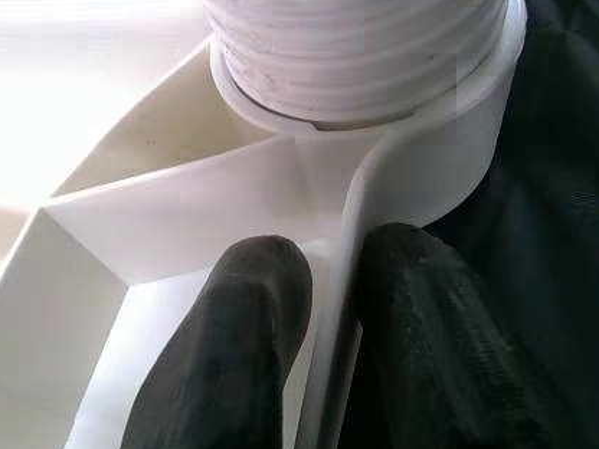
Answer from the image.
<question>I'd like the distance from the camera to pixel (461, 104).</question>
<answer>Roughly 4 inches from the viewpoint.</answer>
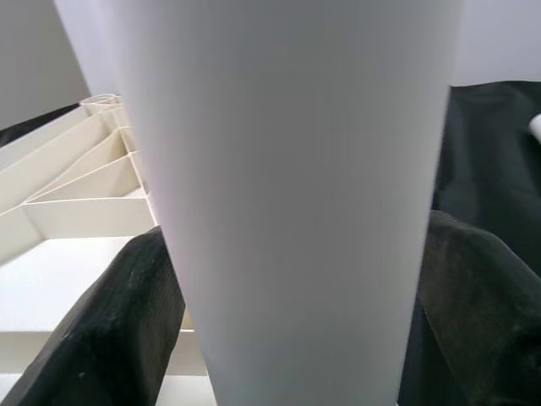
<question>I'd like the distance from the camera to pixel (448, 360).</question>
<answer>Roughly 3 inches from the viewpoint.</answer>
